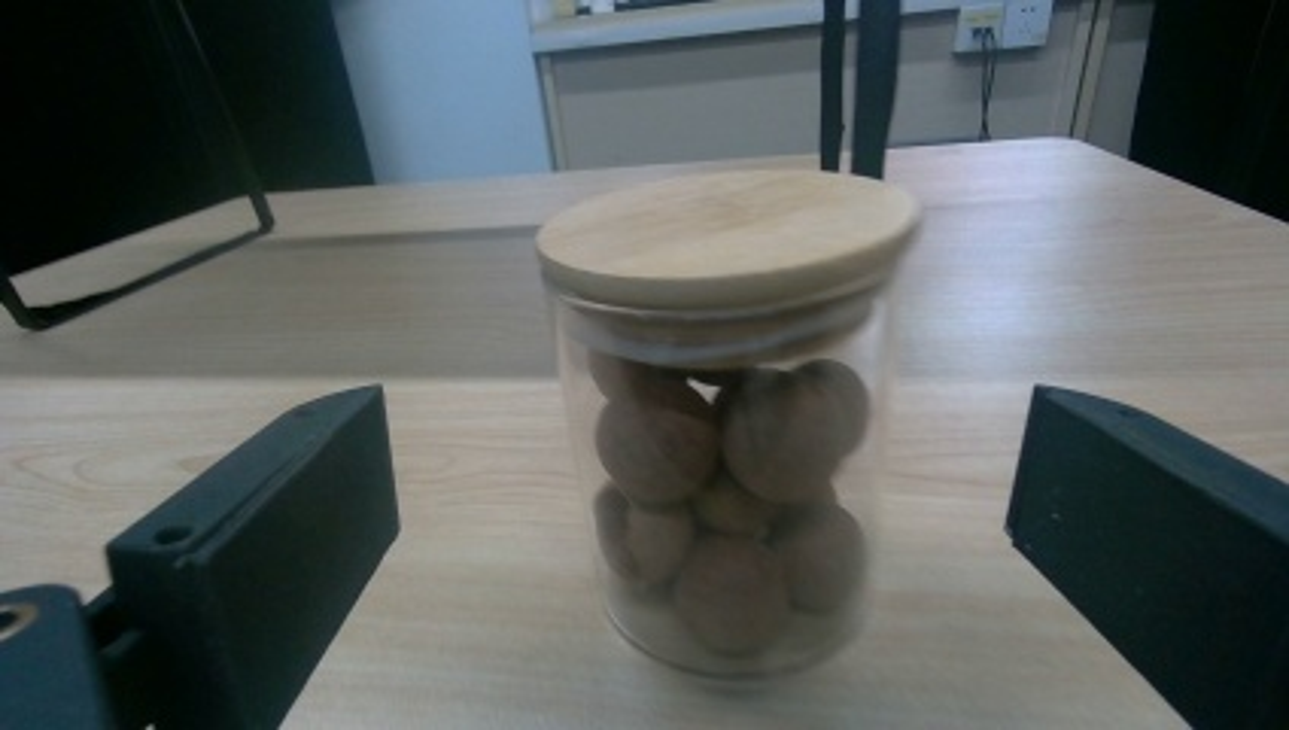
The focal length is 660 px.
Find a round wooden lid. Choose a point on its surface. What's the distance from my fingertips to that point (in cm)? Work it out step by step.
Where the fingertips would meet: at (695, 415), depth: about 11.2 cm
Round wooden lid: at (728, 238), depth: about 11.9 cm
Ahead = object depth - fingertip depth = 11.9 - 11.2 = 0.7 cm
Right of the fingertips: about 0.6 cm
Down from the fingertips: about -3.1 cm
Distance = sqrt(ahead^2 + right^2 + down^2) = sqrt(0.7^2 + 0.6^2 + (-3.1)^2) = 3.2 cm
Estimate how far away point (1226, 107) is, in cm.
118.9
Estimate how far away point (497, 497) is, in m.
0.202
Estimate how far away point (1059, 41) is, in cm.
139.4
